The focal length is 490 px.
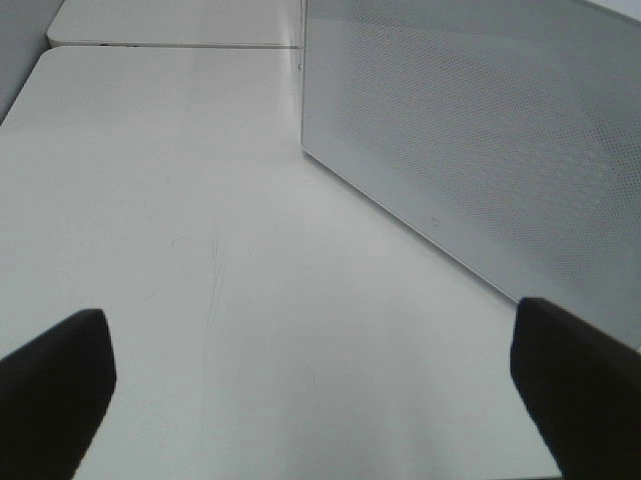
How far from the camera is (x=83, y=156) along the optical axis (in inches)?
20.51

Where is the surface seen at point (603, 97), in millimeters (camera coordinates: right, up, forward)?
(153, 65, 268)

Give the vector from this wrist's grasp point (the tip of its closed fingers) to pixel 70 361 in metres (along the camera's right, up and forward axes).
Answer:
(-0.050, 0.003, -0.020)

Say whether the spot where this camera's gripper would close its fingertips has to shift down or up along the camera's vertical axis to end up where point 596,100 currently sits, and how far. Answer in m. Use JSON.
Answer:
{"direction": "up", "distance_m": 0.096}

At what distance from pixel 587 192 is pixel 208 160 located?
359 millimetres

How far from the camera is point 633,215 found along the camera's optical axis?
0.288 meters

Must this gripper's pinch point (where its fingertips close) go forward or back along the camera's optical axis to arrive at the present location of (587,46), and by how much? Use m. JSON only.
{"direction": "forward", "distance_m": 0.141}

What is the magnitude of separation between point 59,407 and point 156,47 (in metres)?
0.656

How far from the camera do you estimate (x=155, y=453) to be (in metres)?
0.329

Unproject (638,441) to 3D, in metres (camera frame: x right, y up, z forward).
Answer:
(0.052, -0.036, 0.080)

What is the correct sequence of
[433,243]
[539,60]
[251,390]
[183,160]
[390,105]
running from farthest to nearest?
[183,160] > [433,243] > [390,105] > [251,390] > [539,60]

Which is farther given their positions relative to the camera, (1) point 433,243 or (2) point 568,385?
(1) point 433,243

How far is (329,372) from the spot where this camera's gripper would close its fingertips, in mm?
264

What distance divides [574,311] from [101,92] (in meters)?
0.550

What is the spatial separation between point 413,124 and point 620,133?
6.02 inches

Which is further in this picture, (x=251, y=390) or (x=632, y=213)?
(x=251, y=390)

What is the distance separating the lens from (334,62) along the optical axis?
1.401 feet

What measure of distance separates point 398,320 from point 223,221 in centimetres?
18.6

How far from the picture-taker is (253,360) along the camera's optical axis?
0.375 m

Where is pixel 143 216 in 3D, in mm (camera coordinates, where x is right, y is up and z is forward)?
(-165, 2, 468)

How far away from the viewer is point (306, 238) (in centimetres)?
45.8

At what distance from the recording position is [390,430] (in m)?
0.344

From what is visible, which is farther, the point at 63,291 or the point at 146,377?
the point at 63,291

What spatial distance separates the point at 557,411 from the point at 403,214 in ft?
1.193

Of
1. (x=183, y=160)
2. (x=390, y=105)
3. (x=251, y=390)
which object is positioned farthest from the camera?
(x=183, y=160)

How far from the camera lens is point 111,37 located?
0.682m

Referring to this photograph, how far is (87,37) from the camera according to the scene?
2.227 feet
